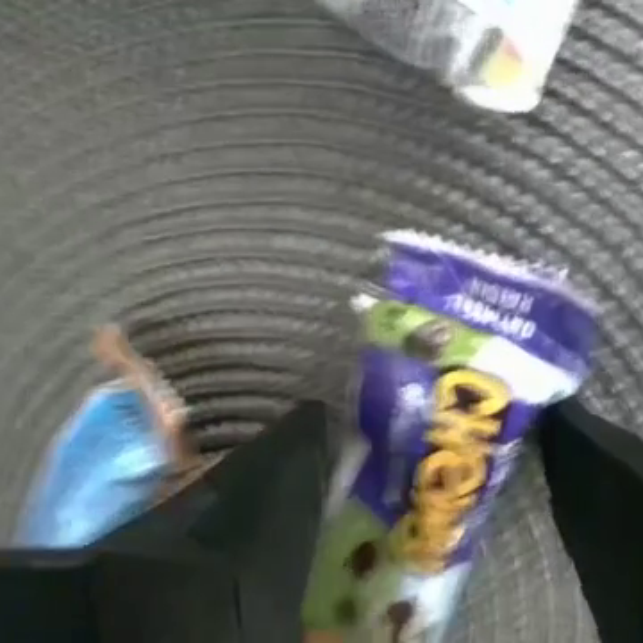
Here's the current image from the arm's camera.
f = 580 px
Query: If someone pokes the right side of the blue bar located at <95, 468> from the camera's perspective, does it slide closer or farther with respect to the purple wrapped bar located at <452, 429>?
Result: Farther.
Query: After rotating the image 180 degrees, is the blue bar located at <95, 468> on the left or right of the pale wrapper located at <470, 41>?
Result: Right.
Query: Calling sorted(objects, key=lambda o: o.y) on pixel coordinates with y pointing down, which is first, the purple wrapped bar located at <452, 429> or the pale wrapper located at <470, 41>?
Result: The pale wrapper.
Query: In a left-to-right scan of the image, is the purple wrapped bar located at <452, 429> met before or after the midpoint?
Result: After.
